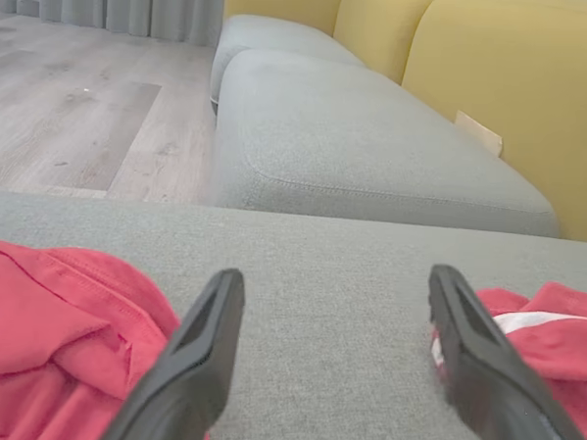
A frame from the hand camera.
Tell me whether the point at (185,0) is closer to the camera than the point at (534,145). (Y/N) N.
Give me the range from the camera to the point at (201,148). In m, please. Approximately 1.7 meters.
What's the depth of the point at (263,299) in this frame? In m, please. Roughly 0.3 meters from the viewpoint.
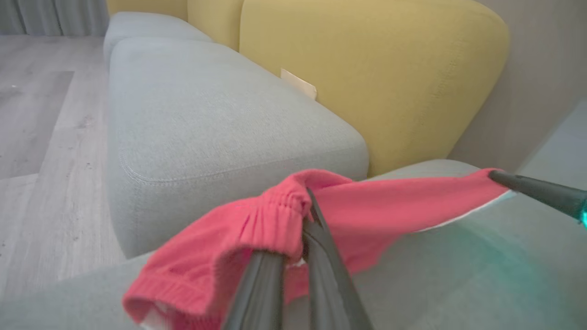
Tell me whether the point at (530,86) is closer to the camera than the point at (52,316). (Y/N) N.
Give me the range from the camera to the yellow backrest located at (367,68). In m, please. Approximately 0.6 meters.
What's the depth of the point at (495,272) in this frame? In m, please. Roughly 0.2 meters from the viewpoint.
